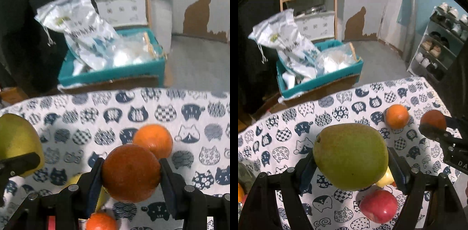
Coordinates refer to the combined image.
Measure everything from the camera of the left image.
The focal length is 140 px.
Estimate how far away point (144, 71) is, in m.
0.405
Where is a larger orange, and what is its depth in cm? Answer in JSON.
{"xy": [154, 139], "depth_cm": 20.0}
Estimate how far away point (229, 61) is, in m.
0.944
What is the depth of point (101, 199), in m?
0.177
